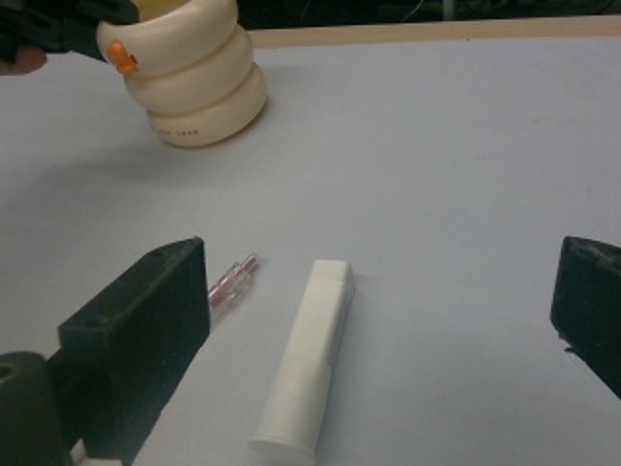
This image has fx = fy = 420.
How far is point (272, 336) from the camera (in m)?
0.208
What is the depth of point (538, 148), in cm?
26.4
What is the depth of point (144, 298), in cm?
6.8
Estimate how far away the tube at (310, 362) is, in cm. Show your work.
Real size: about 2.3 cm
Endpoints: (282, 356), (335, 368)
Size in pixels = sqrt((335 - 282)^2 + (368 - 356)^2) = 54 px
Depth = focal length * real size / size in pixels = 420 * 2.3 / 54 = 17.9 cm
